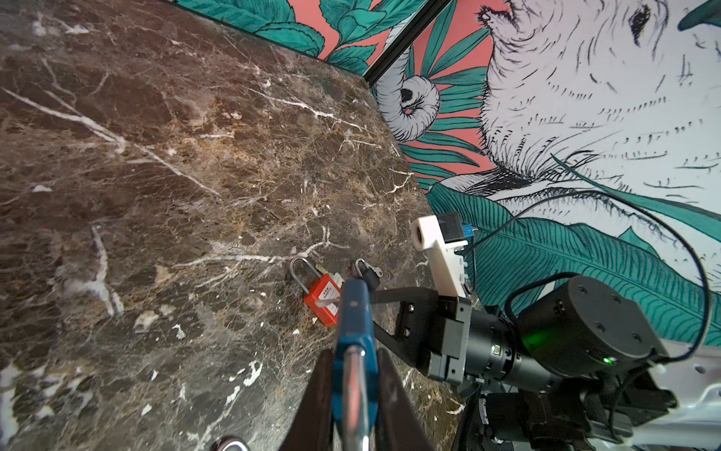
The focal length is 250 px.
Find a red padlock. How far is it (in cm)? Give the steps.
Pixel: (324, 290)
Edge pixels: (303, 299), (331, 279)
Size in the image = √((331 - 303)² + (299 - 279)²) = 34 px
True size ≈ 4.0 cm
Distance from the camera = focal length · true size / size in the image = 250 · 4.0 / 34 = 29.4 cm
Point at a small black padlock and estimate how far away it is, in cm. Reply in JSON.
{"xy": [366, 271], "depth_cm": 39.3}
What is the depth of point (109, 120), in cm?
24.4
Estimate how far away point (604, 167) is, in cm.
52.2
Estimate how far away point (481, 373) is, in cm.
23.0
